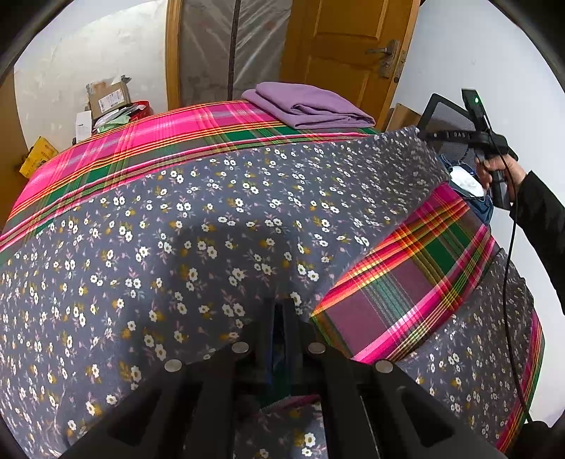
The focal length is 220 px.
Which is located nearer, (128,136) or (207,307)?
(207,307)

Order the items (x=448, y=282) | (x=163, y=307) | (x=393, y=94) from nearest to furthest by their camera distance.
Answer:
(x=163, y=307) → (x=448, y=282) → (x=393, y=94)

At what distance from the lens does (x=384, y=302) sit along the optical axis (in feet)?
0.460

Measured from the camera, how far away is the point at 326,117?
32.4 centimetres

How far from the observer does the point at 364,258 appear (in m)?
0.164

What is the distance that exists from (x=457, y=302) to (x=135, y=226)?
0.290 meters

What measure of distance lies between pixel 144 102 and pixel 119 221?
1.077 m

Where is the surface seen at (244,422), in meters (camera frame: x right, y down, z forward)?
(-0.018, 0.088, 0.082)

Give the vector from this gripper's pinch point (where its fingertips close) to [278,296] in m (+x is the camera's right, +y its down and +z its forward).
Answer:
(-0.001, -0.006, -0.001)

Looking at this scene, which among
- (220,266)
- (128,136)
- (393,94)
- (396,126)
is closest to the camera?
(220,266)

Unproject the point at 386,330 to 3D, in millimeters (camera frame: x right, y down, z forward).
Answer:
(72, 56, 127)

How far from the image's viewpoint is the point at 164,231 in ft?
0.483

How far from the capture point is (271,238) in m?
0.156

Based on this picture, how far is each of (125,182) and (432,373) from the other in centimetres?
32.9

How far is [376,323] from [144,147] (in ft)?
1.096

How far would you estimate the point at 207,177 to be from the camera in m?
0.190

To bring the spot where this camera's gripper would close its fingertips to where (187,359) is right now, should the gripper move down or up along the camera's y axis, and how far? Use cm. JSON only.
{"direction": "down", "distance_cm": 2.6}

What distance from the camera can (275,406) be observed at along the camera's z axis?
0.091 metres

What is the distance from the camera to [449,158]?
0.589 metres

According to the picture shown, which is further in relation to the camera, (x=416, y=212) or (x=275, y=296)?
(x=416, y=212)

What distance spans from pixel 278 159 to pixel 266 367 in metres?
0.208

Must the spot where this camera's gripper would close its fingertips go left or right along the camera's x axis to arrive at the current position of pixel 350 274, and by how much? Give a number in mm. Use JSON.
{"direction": "right", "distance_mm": 52}

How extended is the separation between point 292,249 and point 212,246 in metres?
0.056

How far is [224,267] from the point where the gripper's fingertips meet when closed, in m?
0.043

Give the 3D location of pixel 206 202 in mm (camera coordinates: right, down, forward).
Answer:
(-61, -38, 170)

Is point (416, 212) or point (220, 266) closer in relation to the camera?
point (220, 266)

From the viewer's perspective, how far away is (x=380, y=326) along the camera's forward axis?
0.422 ft
